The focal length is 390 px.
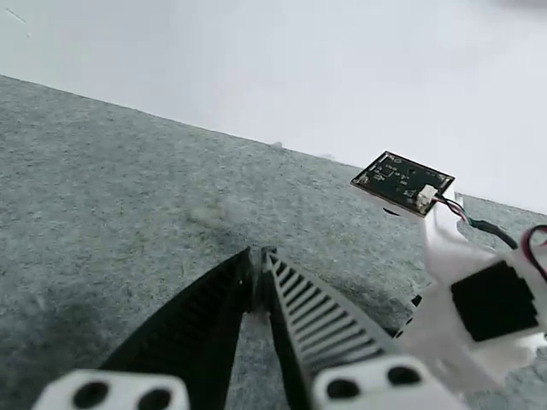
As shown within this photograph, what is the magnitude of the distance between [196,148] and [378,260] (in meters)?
0.22

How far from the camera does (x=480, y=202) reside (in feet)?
1.50

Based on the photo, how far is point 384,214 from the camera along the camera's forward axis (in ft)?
1.28

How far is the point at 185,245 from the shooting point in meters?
0.29

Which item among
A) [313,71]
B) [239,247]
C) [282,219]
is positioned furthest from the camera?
[313,71]

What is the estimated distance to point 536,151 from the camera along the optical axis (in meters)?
0.43

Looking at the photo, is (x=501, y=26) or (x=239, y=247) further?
(x=501, y=26)

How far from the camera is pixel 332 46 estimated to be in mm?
395

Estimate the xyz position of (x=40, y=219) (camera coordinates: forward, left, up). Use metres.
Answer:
(0.284, 0.171, -0.010)

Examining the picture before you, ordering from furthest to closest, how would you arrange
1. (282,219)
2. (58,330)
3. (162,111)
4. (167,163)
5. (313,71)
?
(162,111)
(313,71)
(167,163)
(282,219)
(58,330)

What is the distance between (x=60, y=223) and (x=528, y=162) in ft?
1.57

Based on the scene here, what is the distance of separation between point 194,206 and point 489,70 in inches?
12.72

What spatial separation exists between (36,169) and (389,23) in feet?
1.15

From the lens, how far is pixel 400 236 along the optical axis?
0.36 metres

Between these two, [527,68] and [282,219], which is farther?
[527,68]

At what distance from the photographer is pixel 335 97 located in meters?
0.42

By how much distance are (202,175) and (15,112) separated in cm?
20.9

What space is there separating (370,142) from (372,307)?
22.4cm

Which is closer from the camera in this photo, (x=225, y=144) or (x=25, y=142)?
(x=25, y=142)

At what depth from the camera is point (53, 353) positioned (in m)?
0.21

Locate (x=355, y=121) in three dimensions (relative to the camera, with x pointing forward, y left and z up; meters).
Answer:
(0.436, -0.093, 0.095)

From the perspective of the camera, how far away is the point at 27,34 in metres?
0.43

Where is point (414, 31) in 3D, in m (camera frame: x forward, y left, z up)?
(0.378, -0.137, 0.171)
